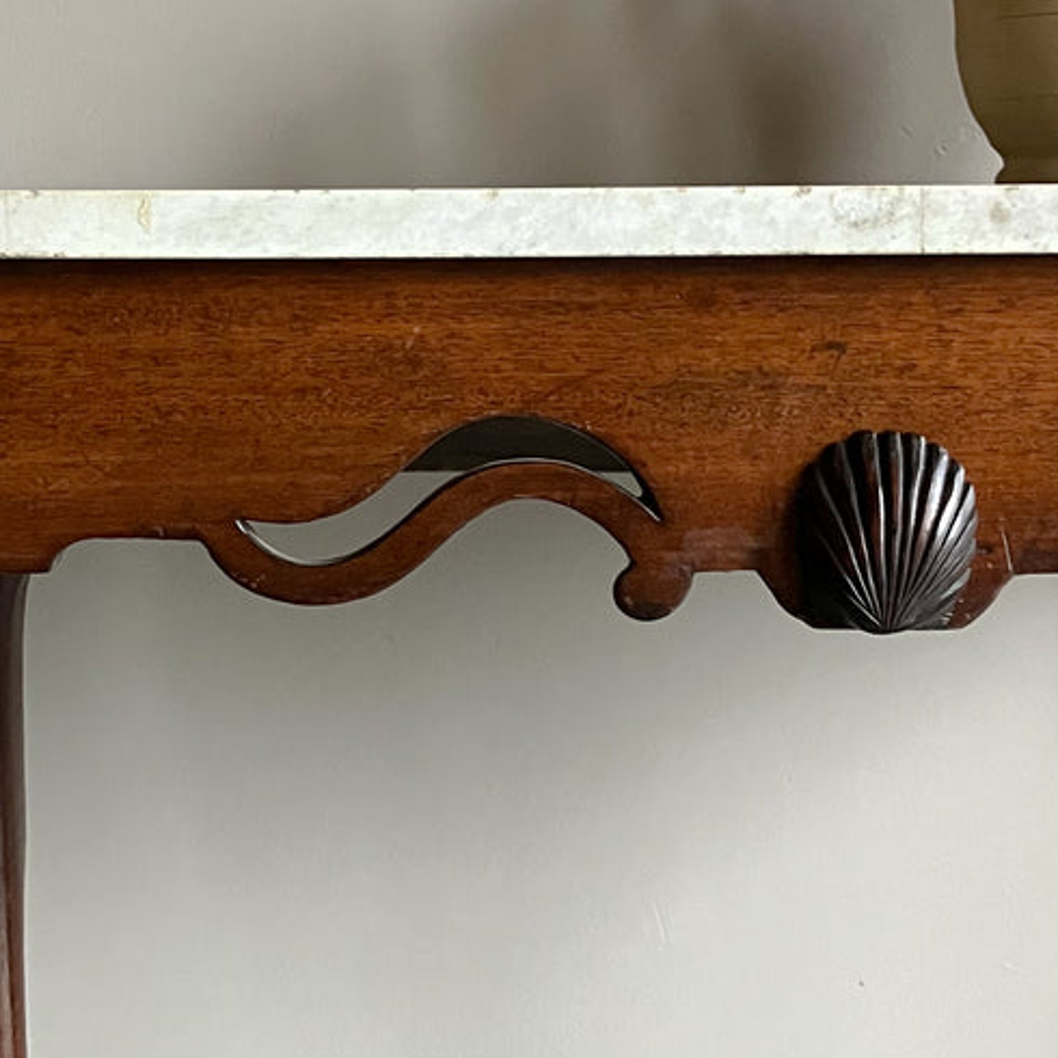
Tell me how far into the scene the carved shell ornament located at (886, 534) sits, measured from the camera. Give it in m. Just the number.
1.37
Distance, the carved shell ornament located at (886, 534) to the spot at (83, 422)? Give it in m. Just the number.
0.37
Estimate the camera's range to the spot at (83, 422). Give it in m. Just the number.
1.38
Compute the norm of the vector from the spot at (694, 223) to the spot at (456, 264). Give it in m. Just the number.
0.11
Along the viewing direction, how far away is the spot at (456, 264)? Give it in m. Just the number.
1.38
